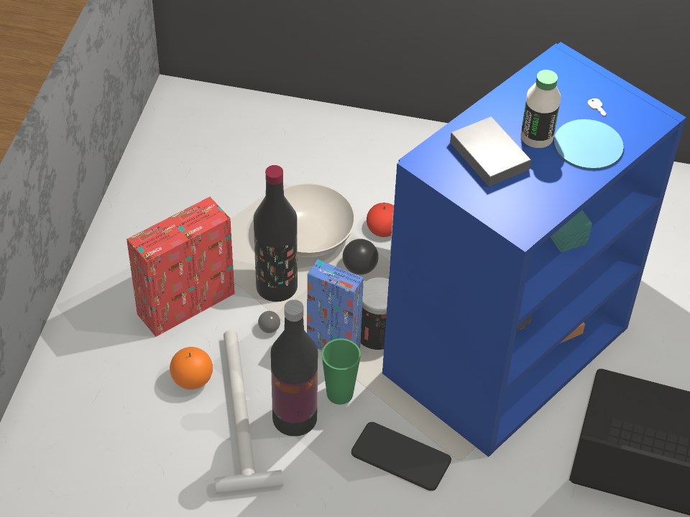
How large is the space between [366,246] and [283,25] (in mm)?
512

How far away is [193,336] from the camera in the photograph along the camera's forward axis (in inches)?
100.93

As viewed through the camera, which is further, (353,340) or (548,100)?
(353,340)

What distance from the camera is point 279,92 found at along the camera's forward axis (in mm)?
2975

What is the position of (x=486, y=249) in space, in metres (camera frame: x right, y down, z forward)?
(0.205, -0.013, 2.078)

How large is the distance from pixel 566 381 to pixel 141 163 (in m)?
0.946

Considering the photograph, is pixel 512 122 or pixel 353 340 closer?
pixel 512 122

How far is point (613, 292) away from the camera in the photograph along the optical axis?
2419mm

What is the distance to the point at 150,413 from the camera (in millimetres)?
2453

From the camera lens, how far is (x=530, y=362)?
2312 millimetres

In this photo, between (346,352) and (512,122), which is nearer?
(512,122)

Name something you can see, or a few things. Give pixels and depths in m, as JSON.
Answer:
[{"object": "bottle", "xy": [294, 375], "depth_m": 2.299}, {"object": "box", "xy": [182, 266], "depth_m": 2.474}]

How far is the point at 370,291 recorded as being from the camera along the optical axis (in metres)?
2.490

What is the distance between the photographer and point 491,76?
281.5cm

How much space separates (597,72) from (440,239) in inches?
15.09

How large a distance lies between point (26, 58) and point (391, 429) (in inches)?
91.96

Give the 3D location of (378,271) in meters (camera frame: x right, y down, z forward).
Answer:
(0.062, 0.025, 2.671)

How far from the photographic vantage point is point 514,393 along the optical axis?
248.0cm
